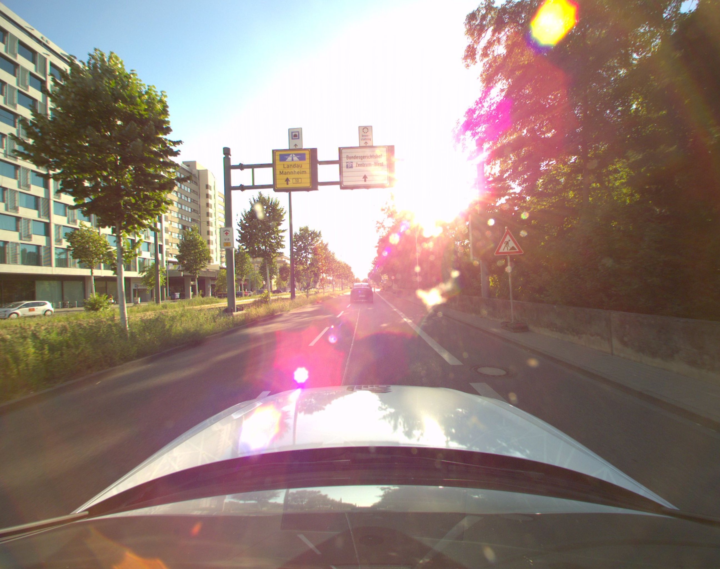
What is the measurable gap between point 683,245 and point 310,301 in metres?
20.7

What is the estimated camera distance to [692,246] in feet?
17.5

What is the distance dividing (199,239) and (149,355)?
80.6 feet

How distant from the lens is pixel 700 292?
4932 millimetres

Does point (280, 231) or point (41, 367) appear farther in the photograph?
point (280, 231)

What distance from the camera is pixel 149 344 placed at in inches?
235

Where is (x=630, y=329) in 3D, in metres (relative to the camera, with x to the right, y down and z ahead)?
(4.54, 0.78, 4.60)

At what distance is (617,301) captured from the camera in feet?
19.9

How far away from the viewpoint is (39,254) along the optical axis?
103 ft

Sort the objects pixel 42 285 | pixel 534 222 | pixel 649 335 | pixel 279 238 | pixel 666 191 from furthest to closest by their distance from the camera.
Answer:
pixel 42 285 → pixel 279 238 → pixel 534 222 → pixel 666 191 → pixel 649 335

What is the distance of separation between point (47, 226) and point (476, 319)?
48.3m

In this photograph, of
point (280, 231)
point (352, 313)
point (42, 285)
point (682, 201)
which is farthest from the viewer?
point (42, 285)

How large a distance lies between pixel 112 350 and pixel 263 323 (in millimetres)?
5926

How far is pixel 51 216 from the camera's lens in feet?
106

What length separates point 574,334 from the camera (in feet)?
19.3

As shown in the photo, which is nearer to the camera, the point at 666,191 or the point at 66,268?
the point at 666,191

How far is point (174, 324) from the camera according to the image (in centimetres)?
716

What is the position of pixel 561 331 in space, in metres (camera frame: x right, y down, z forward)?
(4.58, 1.11, 6.29)

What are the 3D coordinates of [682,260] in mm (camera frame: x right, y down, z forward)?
(6202, -431, 5255)

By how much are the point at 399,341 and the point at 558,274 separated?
4.94m

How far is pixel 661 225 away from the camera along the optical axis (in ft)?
19.9

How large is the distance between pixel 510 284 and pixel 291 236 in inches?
657

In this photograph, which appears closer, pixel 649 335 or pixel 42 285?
pixel 649 335
